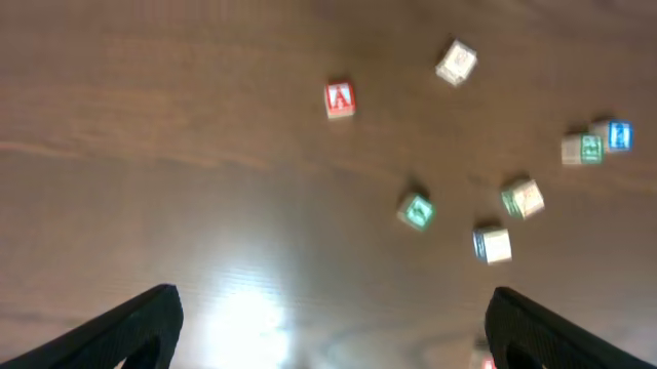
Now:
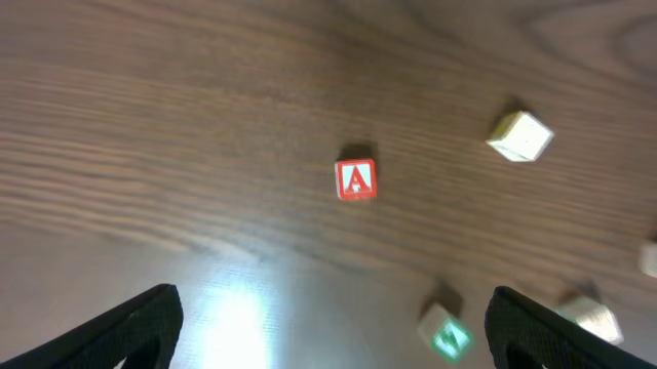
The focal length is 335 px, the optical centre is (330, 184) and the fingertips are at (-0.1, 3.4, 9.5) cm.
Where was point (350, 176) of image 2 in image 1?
[335, 95]
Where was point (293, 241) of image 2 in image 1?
[298, 152]
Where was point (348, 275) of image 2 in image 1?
[341, 175]
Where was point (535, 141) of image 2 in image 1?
[466, 63]
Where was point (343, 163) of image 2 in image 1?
[329, 85]
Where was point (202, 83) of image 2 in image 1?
[224, 41]
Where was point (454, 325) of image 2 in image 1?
[422, 201]
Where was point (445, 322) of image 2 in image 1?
[415, 199]
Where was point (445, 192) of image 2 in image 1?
[406, 108]
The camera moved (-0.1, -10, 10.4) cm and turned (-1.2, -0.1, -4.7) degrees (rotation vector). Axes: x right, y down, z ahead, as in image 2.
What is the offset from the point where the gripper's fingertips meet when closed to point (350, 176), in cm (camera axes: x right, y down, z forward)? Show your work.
Match in image 1: (335, 95)
Lens distortion: small
Without the rotation = (335, 95) rotated by (1.2, 0.1, 4.7) degrees = (343, 88)
Parallax in y = 88 - 176 = -88 px
Pixels from centre = 88 - 184 = -96 px
Depth = (focal length · move down - pixels from centre · move ahead) / parallax = (335 · (-10) - (-96) · 10.4) / (-88) = (-3350 - (-998.4)) / (-88) = -2351.6 / (-88) = 26.7 cm
Right of the camera = (x - centre x) · depth / focal length = (350 - 330) · 26.7 / 335 = 1.6 cm
Down from the camera = (y - centre y) · depth / focal length = (176 - 184) · 26.7 / 335 = -0.6 cm
Offset = (right, down, depth) - fingertips = (1.6, -0.6, 26.7) - (-0.1, 3.4, 9.5) = (1.7, -4.0, 17.2) cm
Between the fingers? no
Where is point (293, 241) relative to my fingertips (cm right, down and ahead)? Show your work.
Match in image 1: (298, 152)
Lens distortion: small
Without the rotation = (298, 152) rotated by (1.2, 0.1, 4.7) degrees = (302, 142)
Parallax in y = 142 - 241 = -99 px
Pixels from centre = 142 - 184 = -42 px
Depth = (focal length · move down - pixels from centre · move ahead) / parallax = (335 · (-10) - (-42) · 10.4) / (-99) = (-3350 - (-436.8)) / (-99) = -2913.2 / (-99) = 29.4 cm
Right of the camera = (x - centre x) · depth / focal length = (293 - 330) · 29.4 / 335 = -3.2 cm
Down from the camera = (y - centre y) · depth / focal length = (241 - 184) · 29.4 / 335 = 5.0 cm
Offset = (right, down, depth) - fingertips = (-3.2, 5.0, 29.4) - (-0.1, 3.4, 9.5) = (-3.1, 1.6, 19.9) cm
Between the fingers? no
